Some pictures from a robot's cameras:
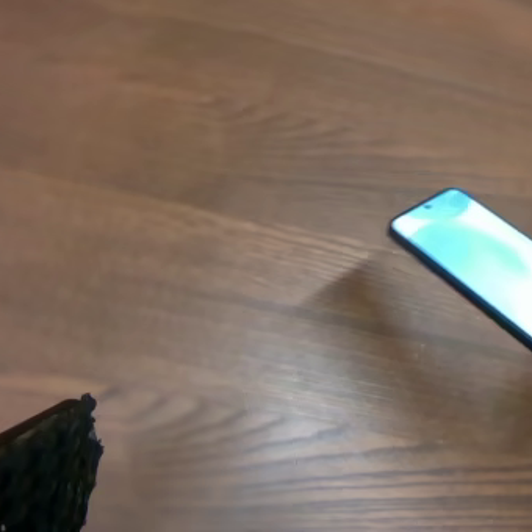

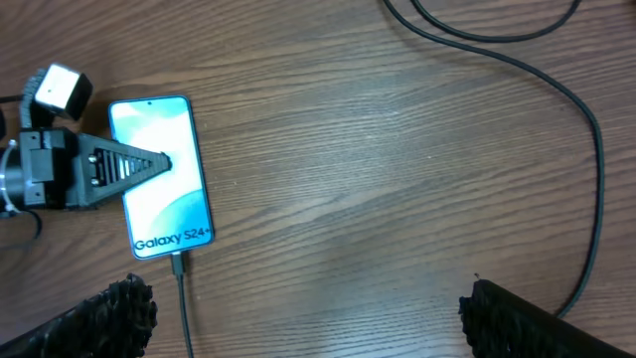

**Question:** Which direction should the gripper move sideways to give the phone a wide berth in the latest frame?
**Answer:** Right

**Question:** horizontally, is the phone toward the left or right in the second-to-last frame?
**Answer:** Right

